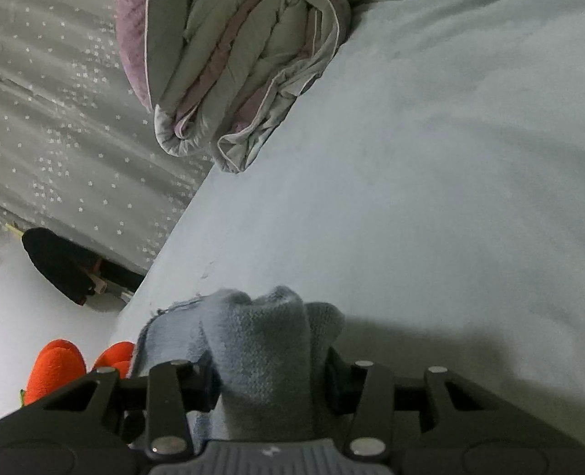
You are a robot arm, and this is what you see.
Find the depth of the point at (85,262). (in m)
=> 1.97 m
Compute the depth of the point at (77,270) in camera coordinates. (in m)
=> 1.92 m
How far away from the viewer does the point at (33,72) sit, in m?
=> 1.39 m
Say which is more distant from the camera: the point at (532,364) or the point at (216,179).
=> The point at (216,179)
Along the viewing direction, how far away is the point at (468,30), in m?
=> 0.21 m
